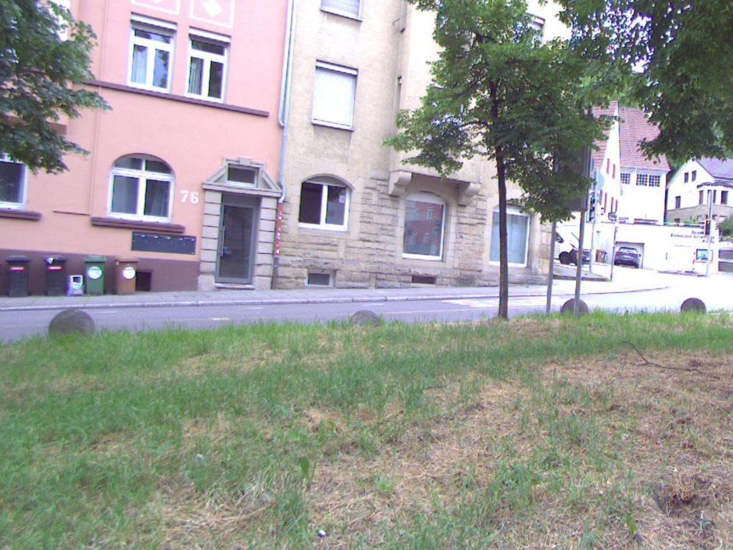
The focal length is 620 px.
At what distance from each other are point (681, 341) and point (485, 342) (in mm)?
2300

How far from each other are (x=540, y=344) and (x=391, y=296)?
1023 centimetres

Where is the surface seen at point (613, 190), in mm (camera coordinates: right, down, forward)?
(21678, -7083, 51779)

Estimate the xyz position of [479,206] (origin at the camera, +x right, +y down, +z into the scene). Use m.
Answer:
(3.83, -2.22, 20.61)

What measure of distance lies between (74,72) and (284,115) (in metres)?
11.5

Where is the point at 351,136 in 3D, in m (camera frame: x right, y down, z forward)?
(-0.40, -4.01, 18.78)

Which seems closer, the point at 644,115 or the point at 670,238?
the point at 644,115

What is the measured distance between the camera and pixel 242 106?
17549mm

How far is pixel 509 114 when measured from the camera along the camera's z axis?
27.4 feet

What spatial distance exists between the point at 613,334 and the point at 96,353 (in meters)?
5.42

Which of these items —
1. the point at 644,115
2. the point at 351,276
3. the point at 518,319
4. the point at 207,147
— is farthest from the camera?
the point at 351,276

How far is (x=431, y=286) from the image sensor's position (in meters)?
18.6

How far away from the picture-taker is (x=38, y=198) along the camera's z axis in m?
16.0

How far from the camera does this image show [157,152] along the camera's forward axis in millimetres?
16907

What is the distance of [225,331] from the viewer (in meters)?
7.55

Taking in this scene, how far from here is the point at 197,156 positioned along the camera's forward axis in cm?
1725

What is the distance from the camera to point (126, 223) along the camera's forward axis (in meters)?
16.7

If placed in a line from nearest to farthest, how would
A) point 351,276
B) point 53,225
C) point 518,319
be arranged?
point 518,319 → point 53,225 → point 351,276

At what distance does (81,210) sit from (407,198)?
9.32 meters

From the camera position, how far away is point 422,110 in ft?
27.4

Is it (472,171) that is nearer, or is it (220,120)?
(220,120)

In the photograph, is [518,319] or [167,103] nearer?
[518,319]

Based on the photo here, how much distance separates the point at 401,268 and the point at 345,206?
255 centimetres
